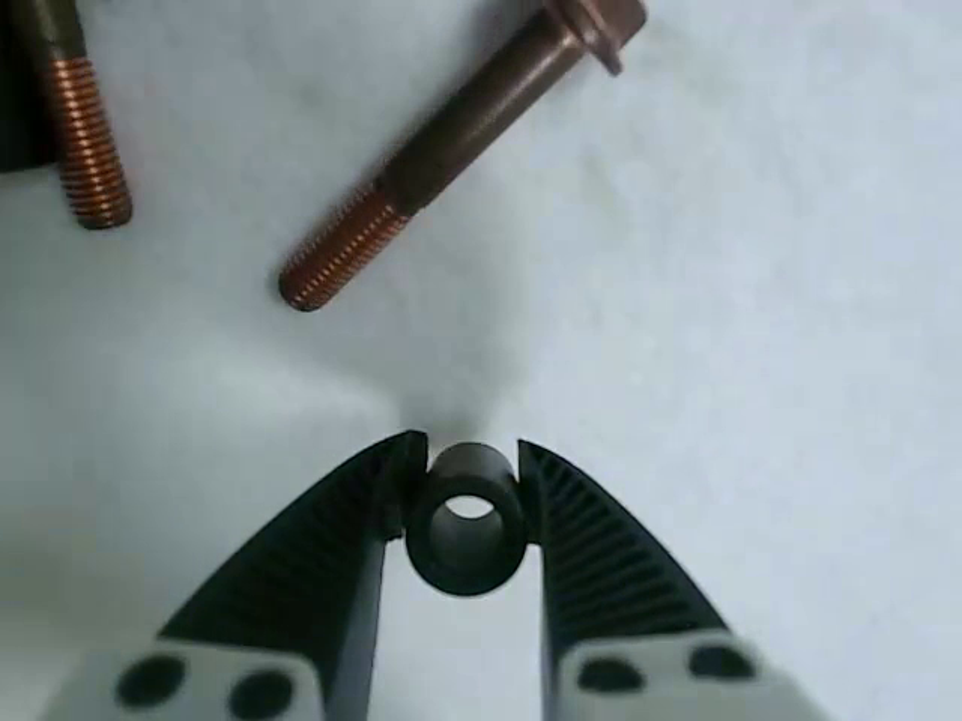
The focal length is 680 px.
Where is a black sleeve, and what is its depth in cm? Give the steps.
Location: (468, 521)
Endpoints: (446, 448), (480, 596)
Size in pixels = sqrt((480 - 446)^2 + (596 - 448)^2) = 152 px
True size ≈ 2.7 cm
Distance from the camera = focal length * true size / size in pixels = 680 * 2.7 / 152 = 12.1 cm
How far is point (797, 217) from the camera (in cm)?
12.5
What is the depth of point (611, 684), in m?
0.074
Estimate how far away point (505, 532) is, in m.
0.118
